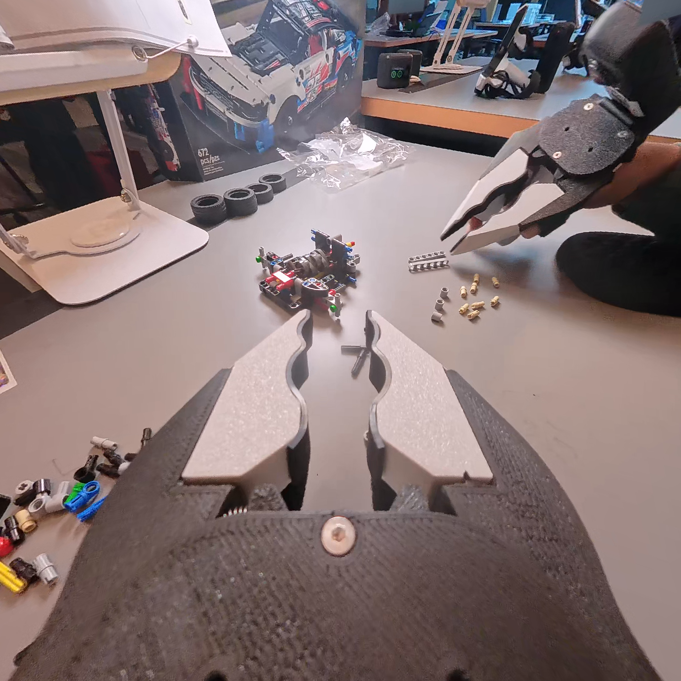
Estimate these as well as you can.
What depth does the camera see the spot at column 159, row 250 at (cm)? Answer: 33.7 cm.
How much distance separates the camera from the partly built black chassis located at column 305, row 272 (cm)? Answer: 27.6 cm.
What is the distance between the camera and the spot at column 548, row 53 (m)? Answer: 0.638 m.
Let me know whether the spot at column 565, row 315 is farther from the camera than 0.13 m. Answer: Yes.
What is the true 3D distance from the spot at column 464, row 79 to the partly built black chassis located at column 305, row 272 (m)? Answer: 0.963 m.
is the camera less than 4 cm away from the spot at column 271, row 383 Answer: No.
